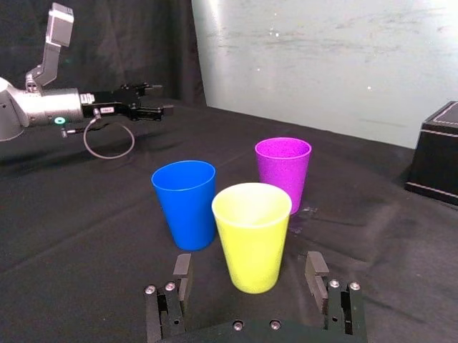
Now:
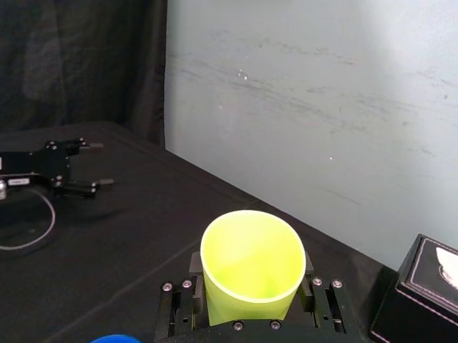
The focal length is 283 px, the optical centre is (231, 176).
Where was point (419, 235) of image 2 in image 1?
[450, 101]
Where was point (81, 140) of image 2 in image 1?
[145, 83]
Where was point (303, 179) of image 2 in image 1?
[345, 116]
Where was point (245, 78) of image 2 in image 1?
[276, 35]
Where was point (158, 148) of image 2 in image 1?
[207, 107]
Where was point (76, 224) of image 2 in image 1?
[149, 151]
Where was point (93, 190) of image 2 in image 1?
[159, 111]
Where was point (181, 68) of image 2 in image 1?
[218, 44]
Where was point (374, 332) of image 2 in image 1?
[410, 182]
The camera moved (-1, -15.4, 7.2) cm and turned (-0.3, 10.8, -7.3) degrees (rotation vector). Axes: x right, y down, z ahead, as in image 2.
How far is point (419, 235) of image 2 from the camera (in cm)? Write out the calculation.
In image 1: (450, 101)
Lens distortion: small
Corrected for the turn = (450, 101) rotated by (0.3, -10.8, 7.3) degrees = (382, 130)
Disparity in y = 130 - 235 = -105 px
Pixels from centre = 130 - 176 = -46 px
Depth = (focal length * move down - pixels from centre * move ahead) / disparity = (283 * (-15.4) - (-46) * 7.2) / (-105) = (-4358.2 - (-331.2)) / (-105) = -4027 / (-105) = 38.4 cm
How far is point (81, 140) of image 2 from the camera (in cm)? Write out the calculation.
In image 1: (145, 83)
Lens distortion: small
Corrected for the turn = (145, 83) rotated by (0.3, -10.8, 7.3) degrees = (96, 60)
Disparity in y = 60 - 140 = -80 px
Pixels from centre = 60 - 176 = -116 px
Depth = (focal length * move down - pixels from centre * move ahead) / disparity = (283 * (-15.4) - (-116) * 7.2) / (-80) = (-4358.2 - (-835.2)) / (-80) = -3523 / (-80) = 44.0 cm
